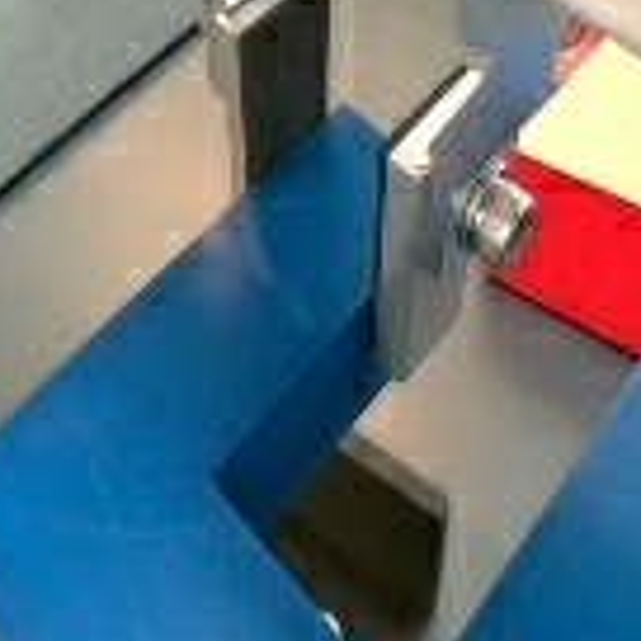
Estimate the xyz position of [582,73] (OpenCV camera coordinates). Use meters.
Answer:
(0.108, -0.076, 0.316)

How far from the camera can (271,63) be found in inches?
5.59

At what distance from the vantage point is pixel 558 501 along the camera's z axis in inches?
4.58

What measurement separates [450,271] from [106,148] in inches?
11.84

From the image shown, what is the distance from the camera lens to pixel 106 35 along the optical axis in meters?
0.42

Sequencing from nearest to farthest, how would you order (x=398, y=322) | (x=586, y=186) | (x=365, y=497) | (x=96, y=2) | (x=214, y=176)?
1. (x=398, y=322)
2. (x=365, y=497)
3. (x=586, y=186)
4. (x=214, y=176)
5. (x=96, y=2)

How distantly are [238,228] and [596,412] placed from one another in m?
0.19

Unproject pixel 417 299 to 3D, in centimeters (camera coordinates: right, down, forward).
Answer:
(1.7, -0.3, 12.9)

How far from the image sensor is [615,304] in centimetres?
29.3

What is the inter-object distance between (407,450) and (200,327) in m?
0.16

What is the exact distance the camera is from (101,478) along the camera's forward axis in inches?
4.61

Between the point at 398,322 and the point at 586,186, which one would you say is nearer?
the point at 398,322

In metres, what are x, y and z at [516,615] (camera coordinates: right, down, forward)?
(0.029, 0.033, 0.107)

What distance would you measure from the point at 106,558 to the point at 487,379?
21.2 cm

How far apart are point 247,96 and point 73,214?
9.76 inches

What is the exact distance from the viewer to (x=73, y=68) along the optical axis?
1.319ft

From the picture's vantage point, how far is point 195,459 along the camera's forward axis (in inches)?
4.67

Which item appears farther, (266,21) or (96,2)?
(96,2)

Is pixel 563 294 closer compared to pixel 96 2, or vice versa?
pixel 563 294

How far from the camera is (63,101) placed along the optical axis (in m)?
0.40

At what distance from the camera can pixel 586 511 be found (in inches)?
4.55

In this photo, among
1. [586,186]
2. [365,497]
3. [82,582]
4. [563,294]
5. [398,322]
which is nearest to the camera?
[82,582]

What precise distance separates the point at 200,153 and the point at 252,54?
256mm
